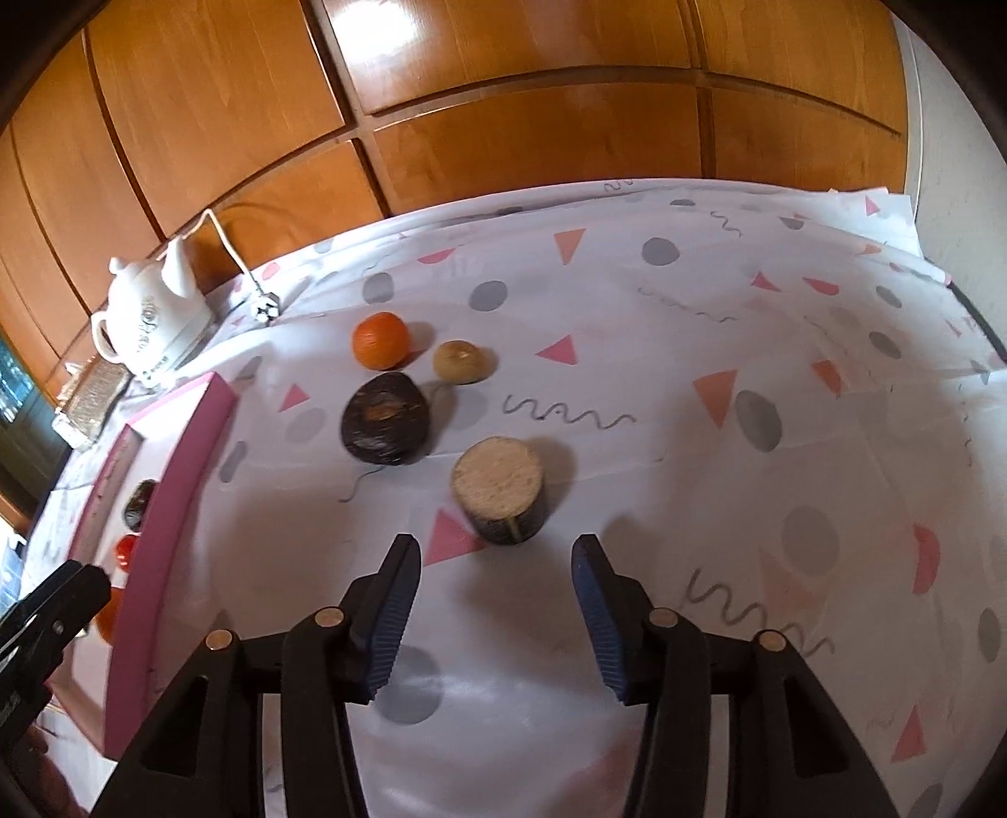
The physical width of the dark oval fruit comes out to 0.048 m.
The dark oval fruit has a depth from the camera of 0.182 m.
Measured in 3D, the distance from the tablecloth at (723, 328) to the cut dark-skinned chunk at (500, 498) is 0.178 m.
